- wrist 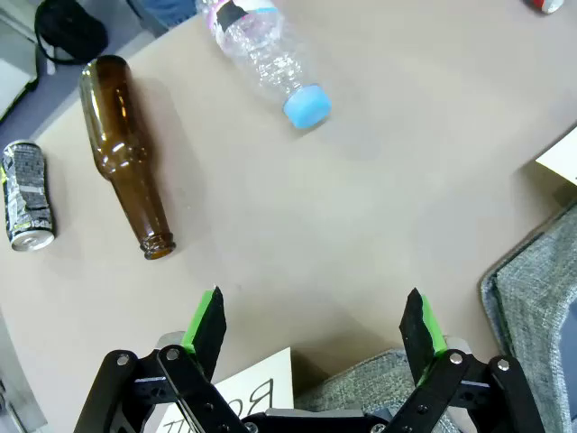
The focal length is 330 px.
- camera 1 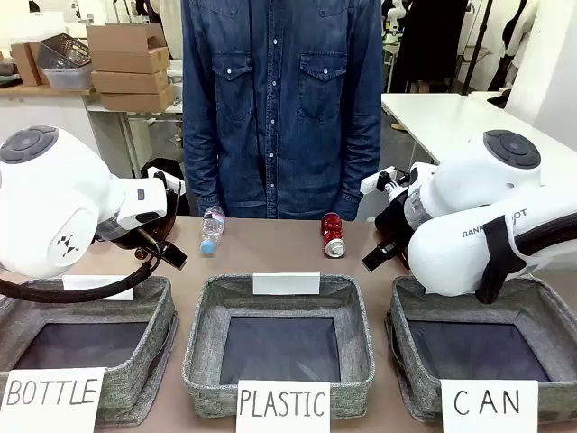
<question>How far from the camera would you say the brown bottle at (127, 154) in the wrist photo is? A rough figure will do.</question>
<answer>23 centimetres</answer>
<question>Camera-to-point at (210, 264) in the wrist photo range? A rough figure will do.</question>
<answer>25 centimetres</answer>
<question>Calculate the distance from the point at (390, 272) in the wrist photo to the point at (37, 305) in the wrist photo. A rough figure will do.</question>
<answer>37 centimetres</answer>
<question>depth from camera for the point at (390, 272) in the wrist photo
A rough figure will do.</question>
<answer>23 centimetres</answer>
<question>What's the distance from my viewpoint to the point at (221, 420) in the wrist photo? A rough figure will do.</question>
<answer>7 centimetres</answer>
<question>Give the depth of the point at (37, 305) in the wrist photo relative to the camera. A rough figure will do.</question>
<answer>28 centimetres</answer>
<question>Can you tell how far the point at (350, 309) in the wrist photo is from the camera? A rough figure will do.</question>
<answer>23 centimetres</answer>
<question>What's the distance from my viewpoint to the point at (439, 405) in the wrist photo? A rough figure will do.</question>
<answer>7 centimetres</answer>
